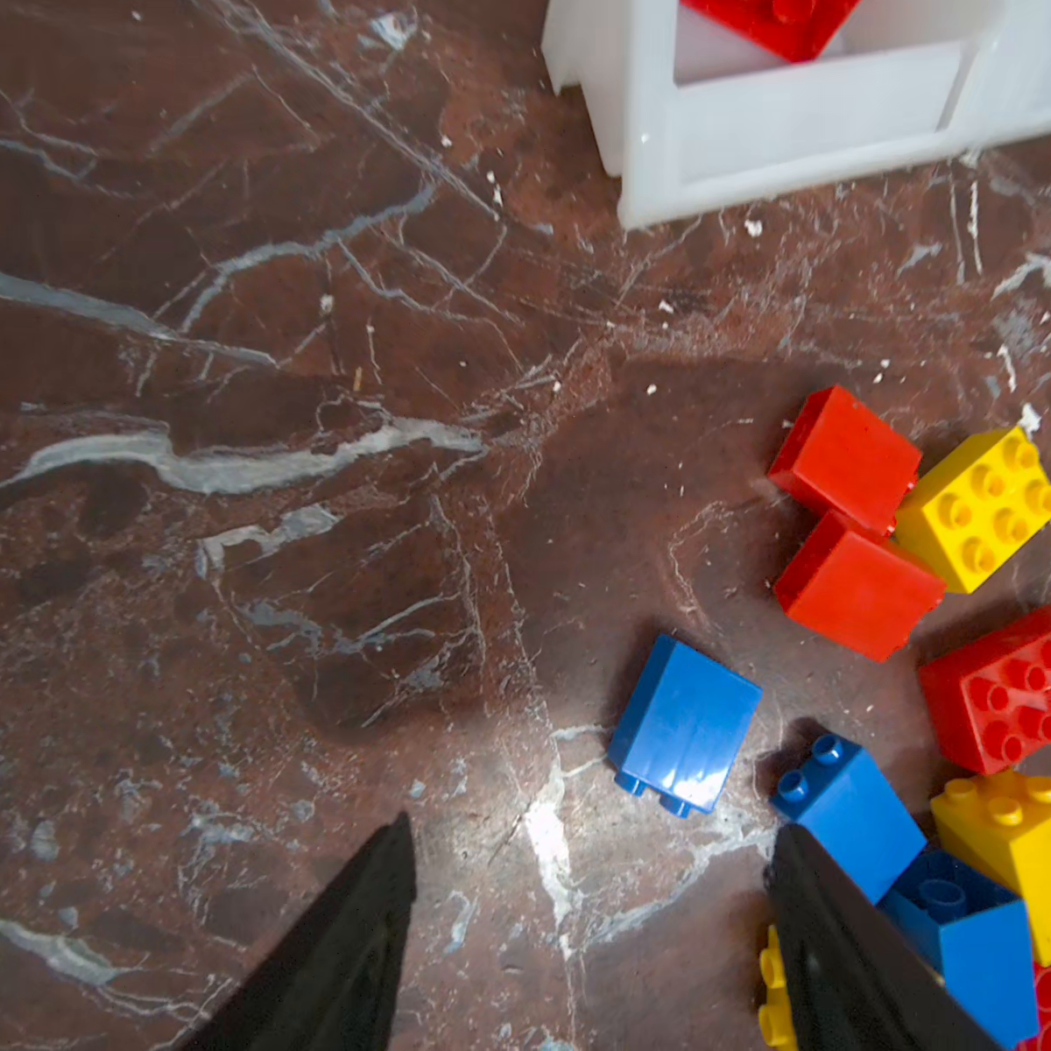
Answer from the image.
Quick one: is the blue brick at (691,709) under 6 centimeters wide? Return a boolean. True
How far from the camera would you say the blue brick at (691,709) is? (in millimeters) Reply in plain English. Along the camera's viewing axis, the blue brick at (691,709) is 173 millimeters out.
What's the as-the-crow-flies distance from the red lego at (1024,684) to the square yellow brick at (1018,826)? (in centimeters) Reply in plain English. Measured in 3D, the distance from the red lego at (1024,684) to the square yellow brick at (1018,826) is 4.1 centimeters.
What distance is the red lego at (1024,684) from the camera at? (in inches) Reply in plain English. The red lego at (1024,684) is at a depth of 7.6 inches.
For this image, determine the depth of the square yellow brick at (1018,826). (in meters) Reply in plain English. The estimated depth of the square yellow brick at (1018,826) from the camera is 0.183 meters.
